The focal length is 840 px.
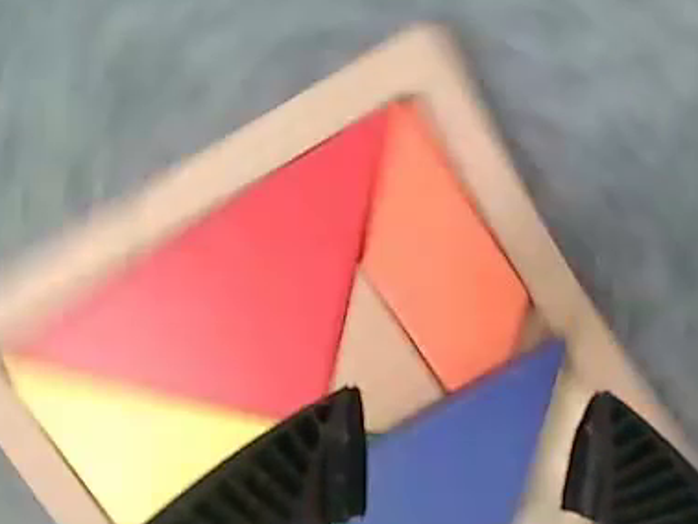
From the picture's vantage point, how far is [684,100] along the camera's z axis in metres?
0.170

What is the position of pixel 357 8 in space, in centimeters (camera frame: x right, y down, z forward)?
(0.2, -5.3, 17.6)

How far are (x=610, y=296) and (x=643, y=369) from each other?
0.057 ft

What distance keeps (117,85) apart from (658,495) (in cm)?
13.7

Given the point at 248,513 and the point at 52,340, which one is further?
the point at 52,340

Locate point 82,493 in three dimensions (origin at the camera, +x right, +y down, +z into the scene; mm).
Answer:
(-60, 52, 194)

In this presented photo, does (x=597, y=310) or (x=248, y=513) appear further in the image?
(x=597, y=310)

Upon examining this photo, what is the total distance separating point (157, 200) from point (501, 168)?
75 millimetres

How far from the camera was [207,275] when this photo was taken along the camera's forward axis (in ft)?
0.611

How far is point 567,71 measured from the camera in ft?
0.564

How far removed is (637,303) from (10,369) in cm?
13.9

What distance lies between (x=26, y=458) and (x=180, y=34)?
3.99 inches

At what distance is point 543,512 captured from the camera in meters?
0.181

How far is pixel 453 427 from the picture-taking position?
0.581ft

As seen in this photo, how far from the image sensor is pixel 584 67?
0.172 m

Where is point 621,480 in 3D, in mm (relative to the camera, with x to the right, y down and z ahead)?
(35, 28, 104)

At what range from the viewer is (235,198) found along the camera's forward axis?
7.26 inches

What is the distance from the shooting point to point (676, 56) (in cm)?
16.9

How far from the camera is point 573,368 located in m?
0.176

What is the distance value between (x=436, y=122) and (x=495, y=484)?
78mm
